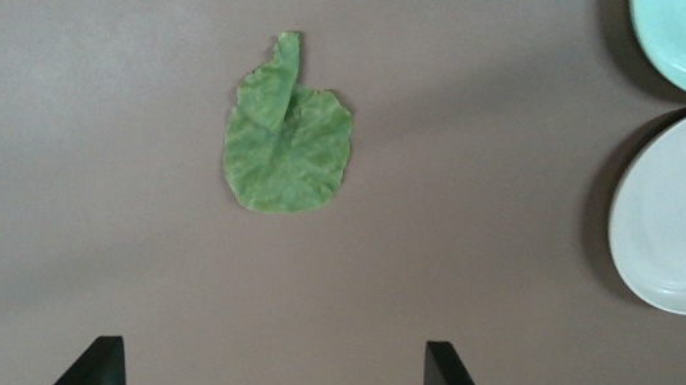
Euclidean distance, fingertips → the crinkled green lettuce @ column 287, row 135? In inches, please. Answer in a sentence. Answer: The crinkled green lettuce @ column 287, row 135 lies roughly 10.8 inches from the fingertips.
